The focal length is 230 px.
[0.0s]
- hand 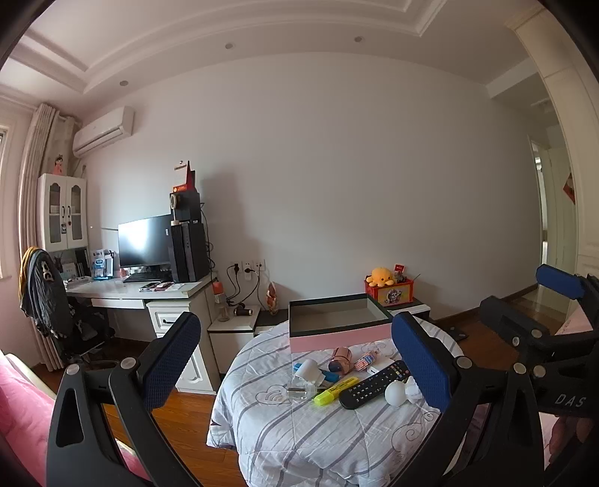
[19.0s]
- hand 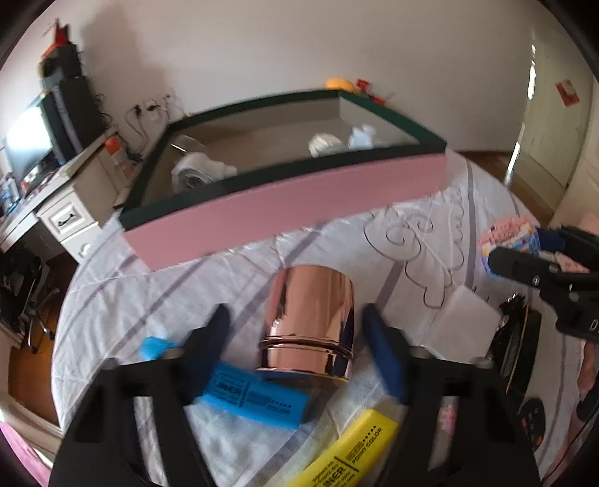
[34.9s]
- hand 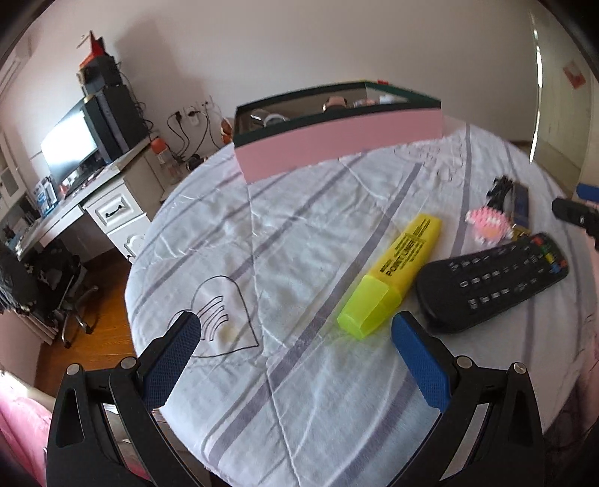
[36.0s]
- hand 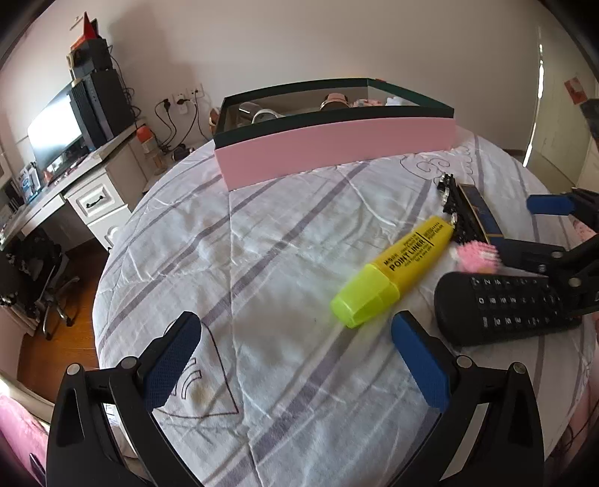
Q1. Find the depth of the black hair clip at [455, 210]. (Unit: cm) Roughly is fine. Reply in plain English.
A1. The depth is 15 cm.

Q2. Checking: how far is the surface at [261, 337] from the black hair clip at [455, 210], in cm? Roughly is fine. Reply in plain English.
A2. Best guess: 16 cm.

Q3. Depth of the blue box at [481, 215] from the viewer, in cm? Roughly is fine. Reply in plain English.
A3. Close to 13 cm.

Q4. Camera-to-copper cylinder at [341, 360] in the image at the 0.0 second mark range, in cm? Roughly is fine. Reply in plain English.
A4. Approximately 43 cm.

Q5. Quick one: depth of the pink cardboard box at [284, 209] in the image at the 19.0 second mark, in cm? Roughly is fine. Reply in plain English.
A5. About 17 cm from the camera.

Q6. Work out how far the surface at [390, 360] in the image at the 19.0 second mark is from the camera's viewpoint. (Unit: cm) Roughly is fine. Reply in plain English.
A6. Depth: 8 cm.

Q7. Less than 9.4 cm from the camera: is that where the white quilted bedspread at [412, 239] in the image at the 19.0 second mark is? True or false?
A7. false

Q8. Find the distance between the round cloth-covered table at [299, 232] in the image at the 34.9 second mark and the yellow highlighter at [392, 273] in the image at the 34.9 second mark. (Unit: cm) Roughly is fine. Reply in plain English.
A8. About 8 cm.

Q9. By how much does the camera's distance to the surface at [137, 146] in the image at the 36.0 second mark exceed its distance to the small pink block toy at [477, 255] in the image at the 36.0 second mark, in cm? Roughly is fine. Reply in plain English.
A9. Close to 74 cm.

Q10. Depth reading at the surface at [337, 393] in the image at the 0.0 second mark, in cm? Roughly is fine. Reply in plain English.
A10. It's about 36 cm away.

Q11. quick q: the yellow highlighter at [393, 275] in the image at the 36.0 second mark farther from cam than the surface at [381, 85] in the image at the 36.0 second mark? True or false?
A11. false

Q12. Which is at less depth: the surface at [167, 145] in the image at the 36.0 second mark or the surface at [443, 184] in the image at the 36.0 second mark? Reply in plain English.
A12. The closer one is the surface at [443, 184] in the image at the 36.0 second mark.

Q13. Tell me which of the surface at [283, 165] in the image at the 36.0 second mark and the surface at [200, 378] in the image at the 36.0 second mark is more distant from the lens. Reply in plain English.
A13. My answer is the surface at [283, 165] in the image at the 36.0 second mark.

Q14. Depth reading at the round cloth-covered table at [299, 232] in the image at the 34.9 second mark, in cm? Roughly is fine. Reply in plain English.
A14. Roughly 18 cm.

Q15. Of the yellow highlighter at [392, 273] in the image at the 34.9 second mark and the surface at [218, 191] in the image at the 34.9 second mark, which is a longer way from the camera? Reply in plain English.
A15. The surface at [218, 191] in the image at the 34.9 second mark is farther.

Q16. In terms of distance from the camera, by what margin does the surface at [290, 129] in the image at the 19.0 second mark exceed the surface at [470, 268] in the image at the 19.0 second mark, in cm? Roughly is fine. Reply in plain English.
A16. About 18 cm.

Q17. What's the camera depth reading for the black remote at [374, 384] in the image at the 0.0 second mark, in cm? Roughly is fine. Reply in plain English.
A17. It's 35 cm away.

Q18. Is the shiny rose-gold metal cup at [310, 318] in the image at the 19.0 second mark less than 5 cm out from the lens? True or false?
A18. false

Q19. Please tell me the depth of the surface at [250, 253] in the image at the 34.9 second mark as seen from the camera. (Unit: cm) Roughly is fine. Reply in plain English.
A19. I'd say 17 cm.

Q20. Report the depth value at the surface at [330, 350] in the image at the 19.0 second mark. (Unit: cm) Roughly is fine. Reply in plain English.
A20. Depth: 9 cm.

